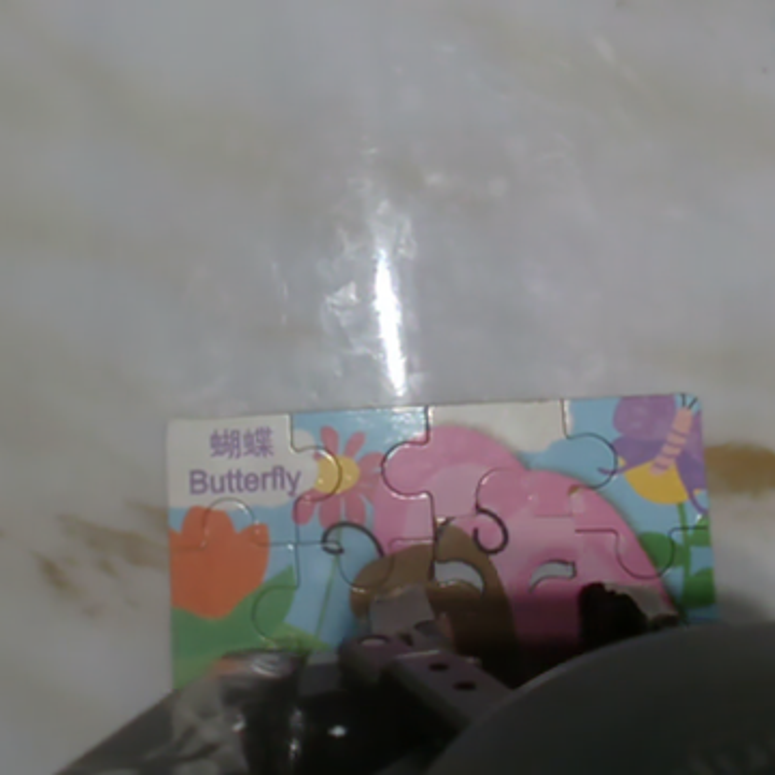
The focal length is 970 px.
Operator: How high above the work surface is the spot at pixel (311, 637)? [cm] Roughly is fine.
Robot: 0
